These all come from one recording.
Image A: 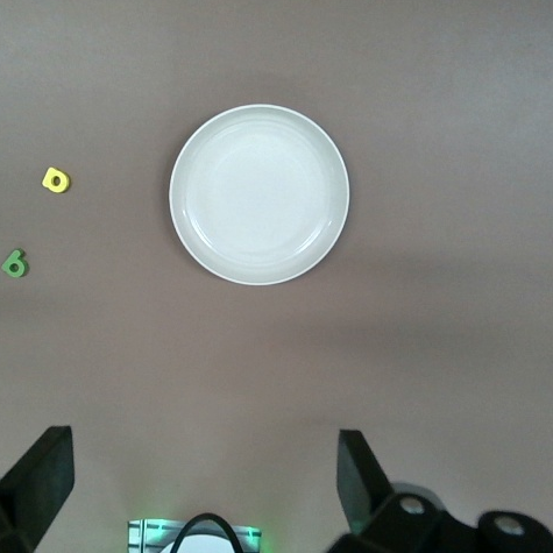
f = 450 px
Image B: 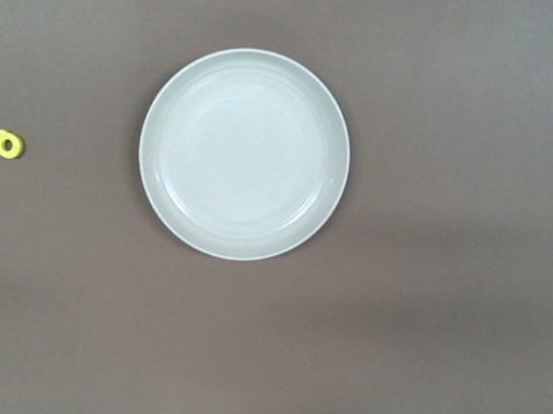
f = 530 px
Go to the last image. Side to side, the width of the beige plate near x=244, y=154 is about 20cm.
